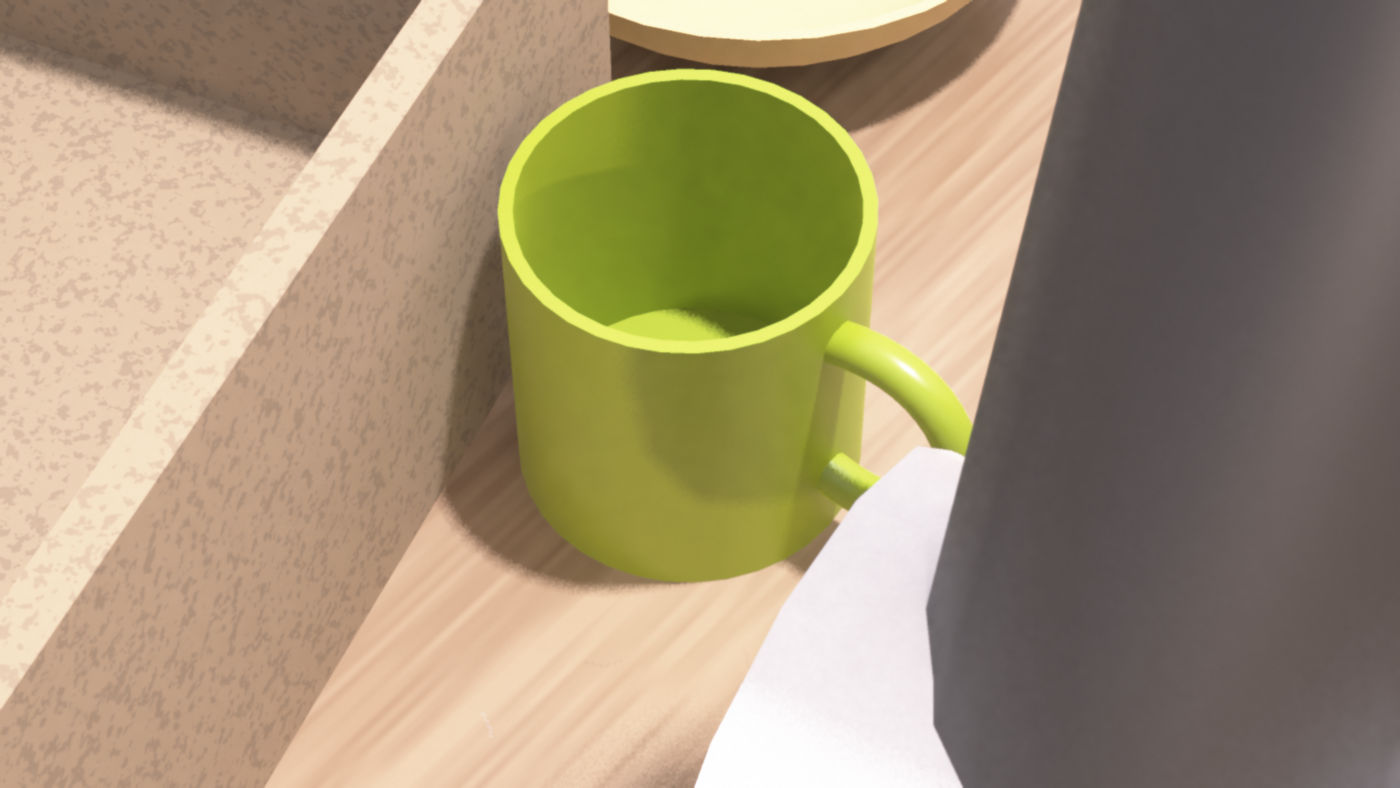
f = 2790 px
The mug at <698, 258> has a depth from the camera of 25.7 inches.
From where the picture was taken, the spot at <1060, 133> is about 13.5 inches away.
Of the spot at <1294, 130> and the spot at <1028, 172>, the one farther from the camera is the spot at <1028, 172>.
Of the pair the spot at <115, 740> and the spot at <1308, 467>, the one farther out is the spot at <115, 740>.
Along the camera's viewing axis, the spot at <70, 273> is 26.6 inches out.
